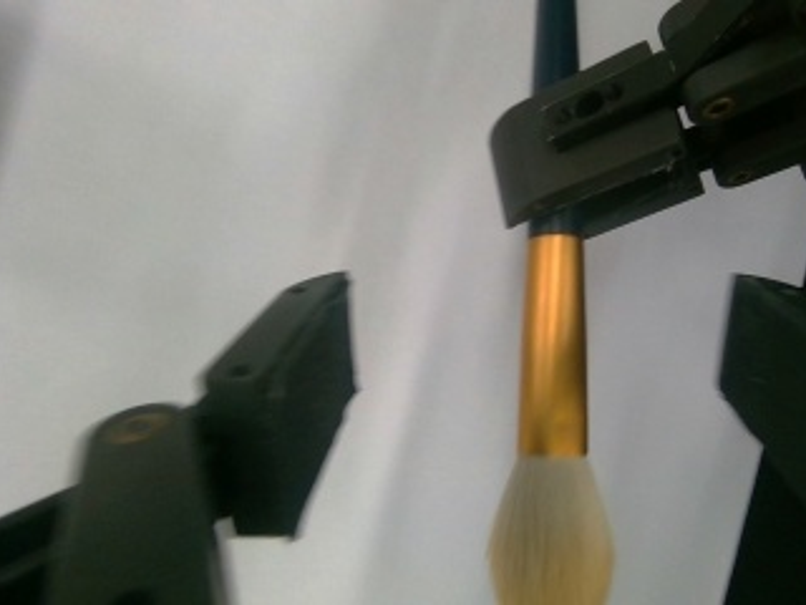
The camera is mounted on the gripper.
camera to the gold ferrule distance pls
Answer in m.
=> 0.12 m
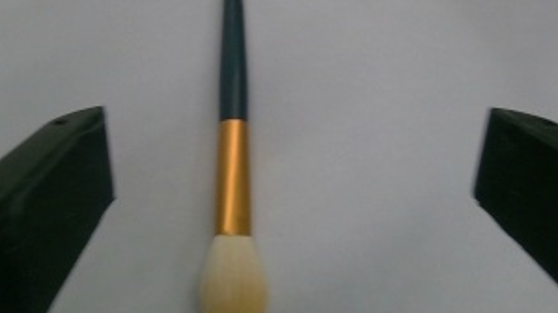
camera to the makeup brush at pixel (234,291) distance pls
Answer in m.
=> 0.14 m
